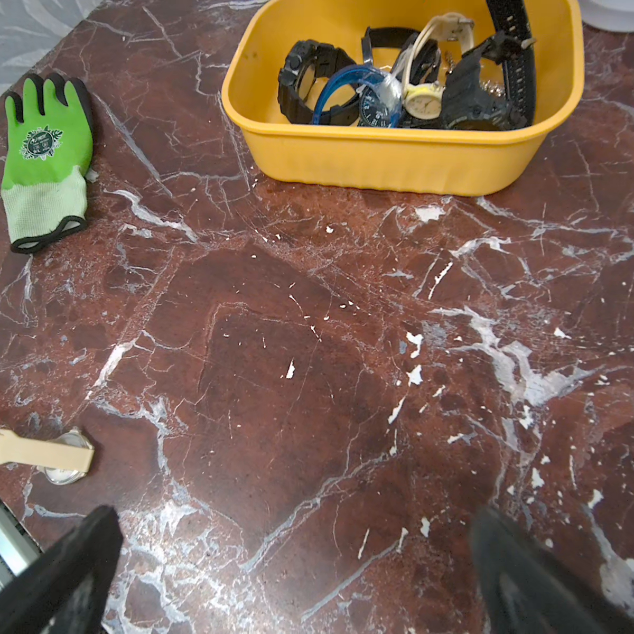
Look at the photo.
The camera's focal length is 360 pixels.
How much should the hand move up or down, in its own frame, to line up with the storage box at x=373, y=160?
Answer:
6.8 cm up.
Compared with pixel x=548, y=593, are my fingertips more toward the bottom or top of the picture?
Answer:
Top.
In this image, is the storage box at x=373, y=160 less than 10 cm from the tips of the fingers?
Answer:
No.
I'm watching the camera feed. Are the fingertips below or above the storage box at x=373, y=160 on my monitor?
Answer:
Below.
